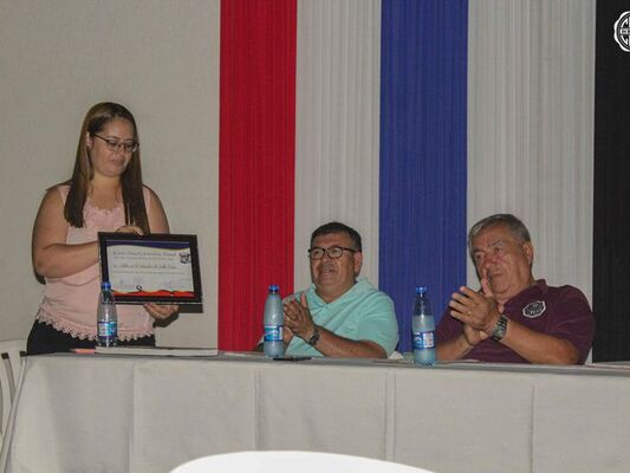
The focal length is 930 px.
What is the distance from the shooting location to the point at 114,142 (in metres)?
3.60

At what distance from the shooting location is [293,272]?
15.4ft

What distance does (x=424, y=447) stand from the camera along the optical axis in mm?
2419

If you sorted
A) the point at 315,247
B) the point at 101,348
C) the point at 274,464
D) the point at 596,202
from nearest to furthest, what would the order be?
1. the point at 274,464
2. the point at 101,348
3. the point at 315,247
4. the point at 596,202

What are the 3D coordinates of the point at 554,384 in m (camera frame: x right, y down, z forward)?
(0.60, 0.37, 2.32)

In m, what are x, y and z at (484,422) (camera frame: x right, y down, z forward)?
(0.43, 0.48, 2.37)

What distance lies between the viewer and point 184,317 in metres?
4.84

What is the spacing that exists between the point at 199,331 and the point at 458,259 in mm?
1390

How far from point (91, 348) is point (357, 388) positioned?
1354 mm

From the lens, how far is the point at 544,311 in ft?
10.5

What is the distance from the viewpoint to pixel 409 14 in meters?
4.61

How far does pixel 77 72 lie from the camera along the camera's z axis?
16.3ft

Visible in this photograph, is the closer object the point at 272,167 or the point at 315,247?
the point at 315,247

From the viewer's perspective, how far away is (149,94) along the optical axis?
4916 millimetres

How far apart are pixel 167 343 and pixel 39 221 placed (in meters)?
1.50

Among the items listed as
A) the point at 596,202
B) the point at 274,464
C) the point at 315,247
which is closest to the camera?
the point at 274,464

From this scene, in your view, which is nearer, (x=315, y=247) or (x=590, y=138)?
(x=315, y=247)

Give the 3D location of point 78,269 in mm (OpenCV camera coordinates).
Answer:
(-874, 120, 3433)

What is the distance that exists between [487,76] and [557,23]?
1.35 feet

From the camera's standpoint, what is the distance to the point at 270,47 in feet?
15.6

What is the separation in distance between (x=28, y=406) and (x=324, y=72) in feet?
8.32

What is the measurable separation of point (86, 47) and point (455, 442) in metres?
3.39
